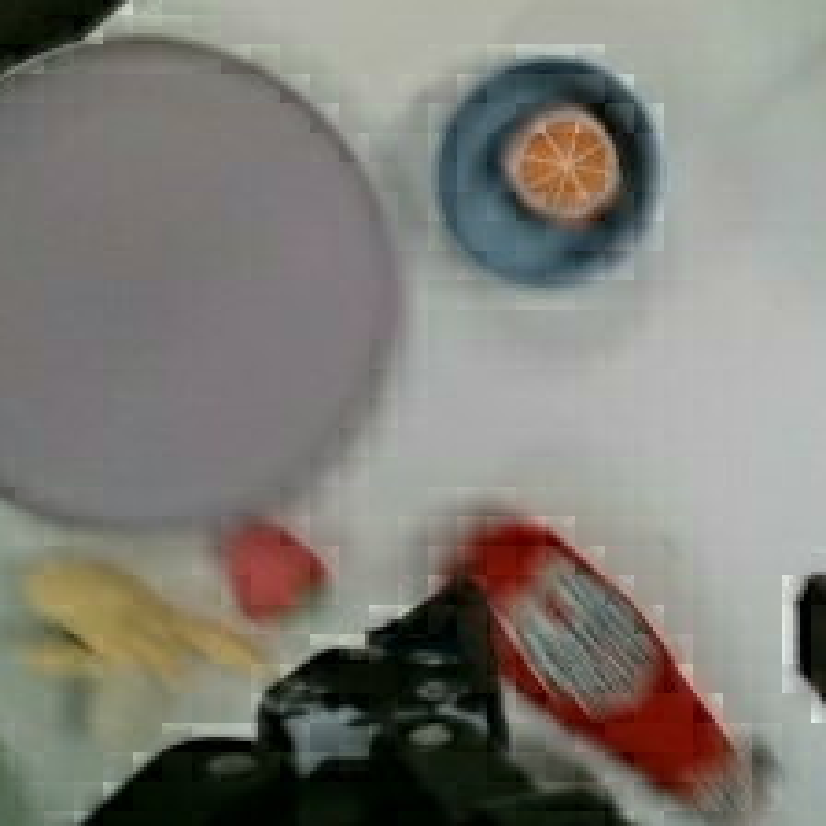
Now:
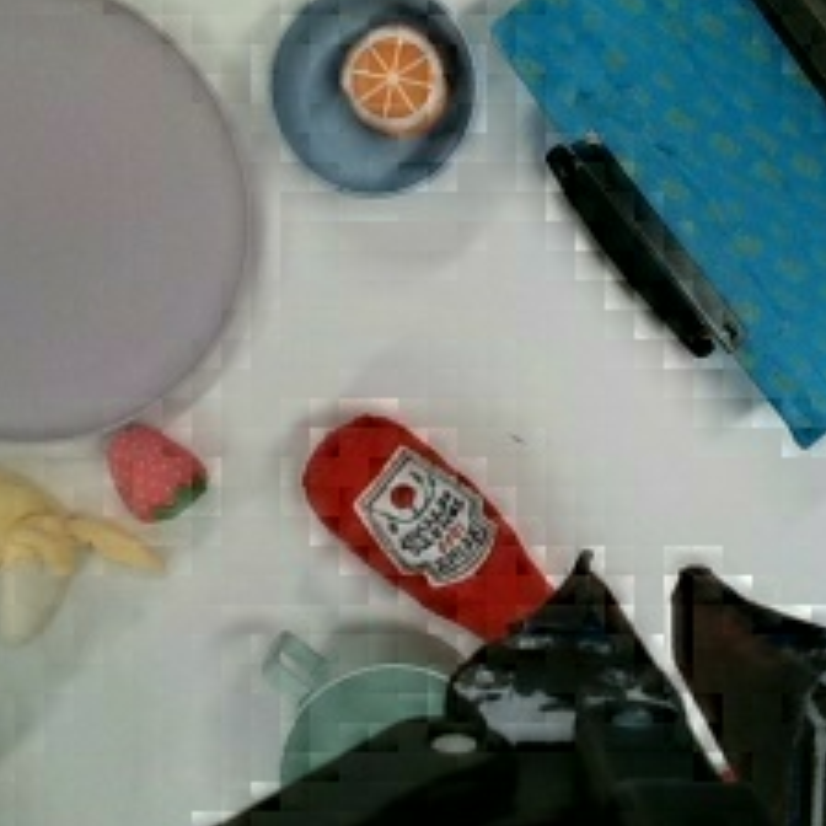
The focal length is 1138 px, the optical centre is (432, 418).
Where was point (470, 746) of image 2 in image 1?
on the gripper
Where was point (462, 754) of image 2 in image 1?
on the gripper
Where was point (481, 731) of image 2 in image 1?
on the gripper
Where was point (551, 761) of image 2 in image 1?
on the gripper
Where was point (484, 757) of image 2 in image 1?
on the gripper
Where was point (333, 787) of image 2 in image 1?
on the gripper
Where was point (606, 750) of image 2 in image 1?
on the gripper
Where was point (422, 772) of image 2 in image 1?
on the gripper
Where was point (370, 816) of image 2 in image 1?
on the gripper
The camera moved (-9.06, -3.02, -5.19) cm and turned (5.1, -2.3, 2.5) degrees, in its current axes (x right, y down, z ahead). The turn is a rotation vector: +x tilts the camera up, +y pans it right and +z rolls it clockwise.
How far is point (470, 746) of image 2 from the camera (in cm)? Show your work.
Same point in image 1: it moves with the camera, so can't triangulate
Depth ≈ 10.8 cm
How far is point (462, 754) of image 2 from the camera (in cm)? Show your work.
Same point in image 1: it moves with the camera, so can't triangulate
Depth ≈ 10.5 cm
